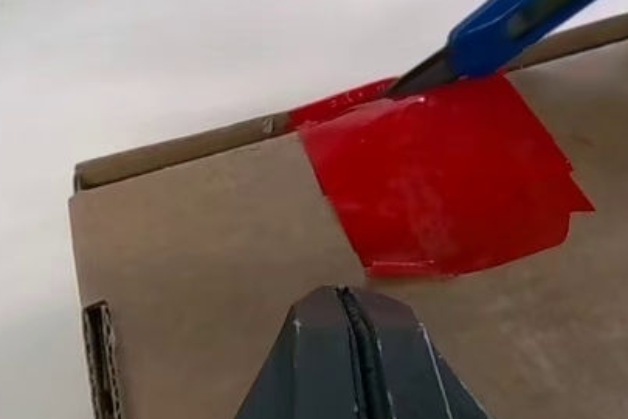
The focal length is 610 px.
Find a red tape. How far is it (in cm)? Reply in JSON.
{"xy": [445, 182], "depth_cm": 12.8}
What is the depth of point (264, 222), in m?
0.123
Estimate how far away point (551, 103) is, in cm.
13.6
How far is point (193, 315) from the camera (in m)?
0.111
